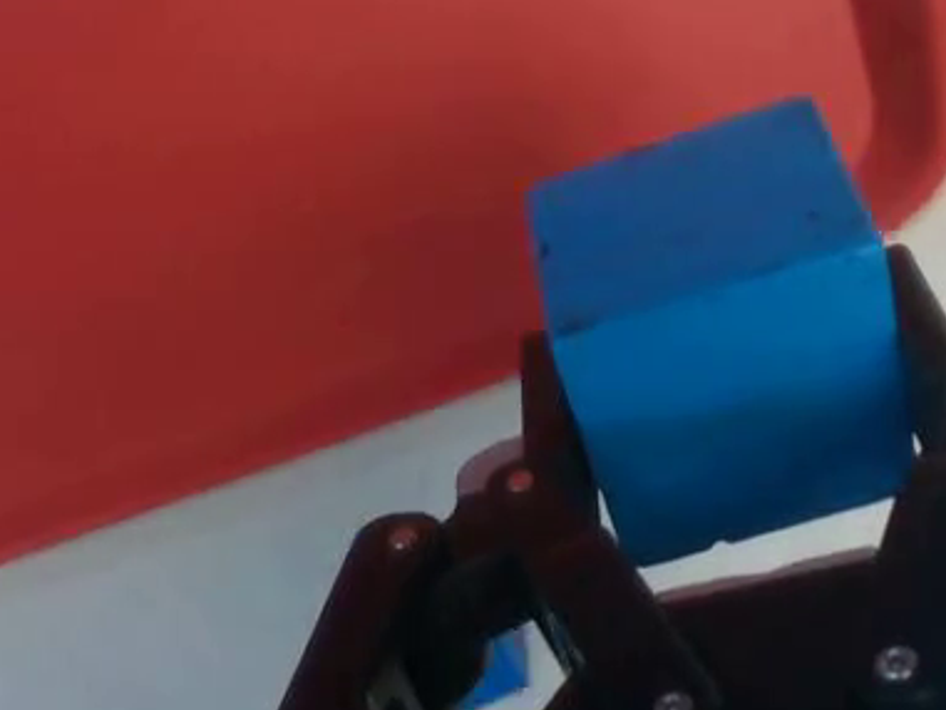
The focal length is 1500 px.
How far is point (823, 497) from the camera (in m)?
0.21
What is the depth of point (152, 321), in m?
0.37
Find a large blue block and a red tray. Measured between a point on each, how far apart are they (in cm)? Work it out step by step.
Large blue block: pixel (728, 328), depth ≈ 19.5 cm
Red tray: pixel (219, 207), depth ≈ 35.5 cm
Difference across the image ≈ 11.0 cm
Depth difference = 35.5 - 19.5 = 16.0 cm
Straight-line distance = √(difference across the image² + depth difference²) = √(11.0² + 16.0²) = 19.4 cm
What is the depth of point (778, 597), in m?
0.16
